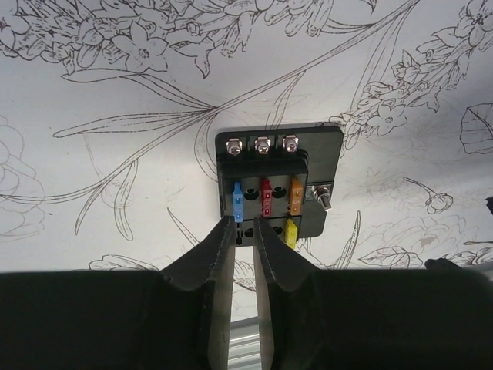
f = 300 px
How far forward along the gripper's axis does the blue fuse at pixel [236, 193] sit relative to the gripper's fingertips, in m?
0.014

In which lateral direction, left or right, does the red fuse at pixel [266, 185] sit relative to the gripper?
right

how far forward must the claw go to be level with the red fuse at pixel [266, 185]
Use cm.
1.9

